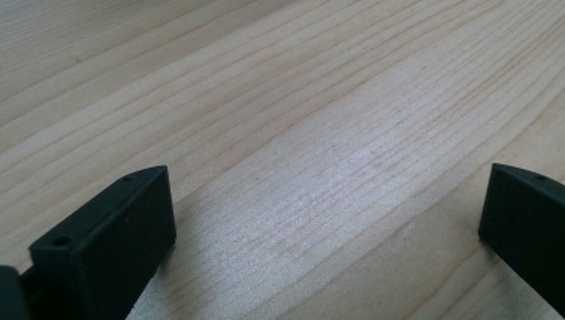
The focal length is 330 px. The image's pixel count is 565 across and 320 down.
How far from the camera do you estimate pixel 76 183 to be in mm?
136

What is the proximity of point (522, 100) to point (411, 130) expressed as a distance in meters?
0.057

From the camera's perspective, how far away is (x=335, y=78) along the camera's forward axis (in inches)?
6.18

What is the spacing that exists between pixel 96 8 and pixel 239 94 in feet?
0.356

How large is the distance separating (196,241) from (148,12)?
0.137 meters

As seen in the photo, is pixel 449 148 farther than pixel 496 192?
Yes

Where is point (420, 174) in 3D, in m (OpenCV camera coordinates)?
(0.057, 0.006, 0.132)

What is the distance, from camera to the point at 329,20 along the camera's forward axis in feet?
0.580

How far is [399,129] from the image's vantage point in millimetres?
143

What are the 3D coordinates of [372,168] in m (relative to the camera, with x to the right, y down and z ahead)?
(0.038, 0.003, 0.134)

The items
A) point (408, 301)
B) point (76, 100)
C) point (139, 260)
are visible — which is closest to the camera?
point (139, 260)

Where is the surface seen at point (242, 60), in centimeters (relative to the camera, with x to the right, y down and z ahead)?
(-2.0, -5.0, 16.5)

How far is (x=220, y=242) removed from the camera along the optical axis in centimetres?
12.2

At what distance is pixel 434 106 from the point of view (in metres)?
0.147

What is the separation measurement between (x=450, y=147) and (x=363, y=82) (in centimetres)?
4.9

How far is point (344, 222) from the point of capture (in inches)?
4.88

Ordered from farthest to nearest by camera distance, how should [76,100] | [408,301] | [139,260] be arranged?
[76,100] → [408,301] → [139,260]

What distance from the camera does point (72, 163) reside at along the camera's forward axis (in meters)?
0.140

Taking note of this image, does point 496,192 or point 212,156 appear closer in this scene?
point 496,192

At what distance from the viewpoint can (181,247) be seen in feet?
0.400

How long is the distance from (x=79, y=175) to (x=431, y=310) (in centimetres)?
14.6

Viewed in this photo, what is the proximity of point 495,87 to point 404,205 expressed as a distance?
0.262 ft
